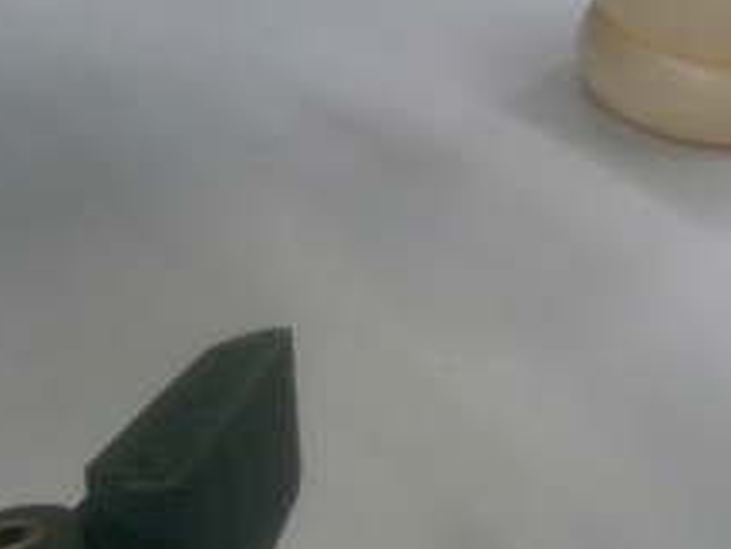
1. Does the gap between the lens and the point at (345, 166) exceed 100 mm?
A) No
B) Yes
B
2. Does the gap between the lens and the point at (618, 301) exceed 90 mm?
A) Yes
B) No
A
3. Does the gap between the lens and the point at (119, 298) exceed 100 mm?
A) No
B) Yes
B
4. Does the gap between the lens and the point at (682, 358) exceed 100 mm?
A) No
B) Yes
B
5. Does the gap between the lens and the point at (540, 469) exceed 420 mm?
A) No
B) Yes
A
6. Does the gap between the lens and the point at (267, 65) exceed 100 mm?
A) Yes
B) No
A
7. Report the depth value at the point at (459, 18).
A) 177 mm
B) 90 mm
C) 345 mm
D) 674 mm
C
